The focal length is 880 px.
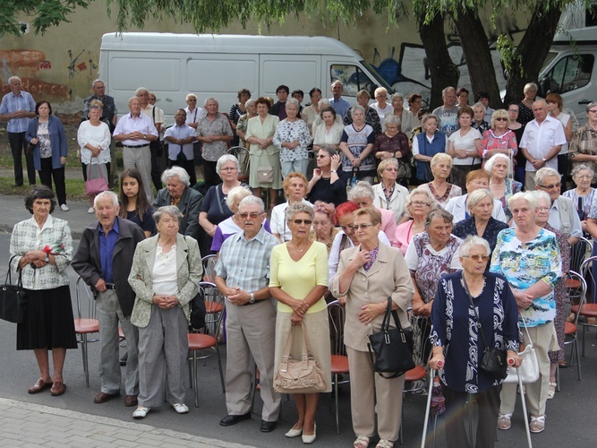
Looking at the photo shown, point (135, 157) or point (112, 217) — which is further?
point (135, 157)

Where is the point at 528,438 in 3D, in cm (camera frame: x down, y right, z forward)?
(154, 165, 628)

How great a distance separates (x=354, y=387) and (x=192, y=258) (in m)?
1.86

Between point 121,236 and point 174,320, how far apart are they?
890 millimetres

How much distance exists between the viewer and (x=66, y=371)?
8588mm

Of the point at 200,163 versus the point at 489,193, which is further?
the point at 200,163

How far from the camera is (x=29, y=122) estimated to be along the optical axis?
1602 cm

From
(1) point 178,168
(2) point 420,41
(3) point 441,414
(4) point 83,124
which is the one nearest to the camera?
(3) point 441,414

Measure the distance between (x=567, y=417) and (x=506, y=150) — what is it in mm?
5976

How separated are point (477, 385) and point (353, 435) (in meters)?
1.38

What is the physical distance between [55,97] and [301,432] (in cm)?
2162

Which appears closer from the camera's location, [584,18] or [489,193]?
[489,193]

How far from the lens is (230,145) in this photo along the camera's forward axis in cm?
1671

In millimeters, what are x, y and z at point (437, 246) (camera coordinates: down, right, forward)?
(187, 1139, 7195)

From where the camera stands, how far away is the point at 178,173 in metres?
9.62

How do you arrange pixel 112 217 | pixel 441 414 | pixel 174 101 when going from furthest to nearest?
pixel 174 101 > pixel 112 217 > pixel 441 414

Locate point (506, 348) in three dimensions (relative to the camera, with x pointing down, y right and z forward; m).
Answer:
(0.87, 1.45, 6.11)

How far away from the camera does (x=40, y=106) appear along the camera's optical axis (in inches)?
620

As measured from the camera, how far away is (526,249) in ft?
22.5

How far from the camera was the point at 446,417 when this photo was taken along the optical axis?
20.4 feet

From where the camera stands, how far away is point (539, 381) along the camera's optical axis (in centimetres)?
695

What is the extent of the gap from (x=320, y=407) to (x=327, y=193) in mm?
3148

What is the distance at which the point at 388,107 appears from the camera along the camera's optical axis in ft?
51.5
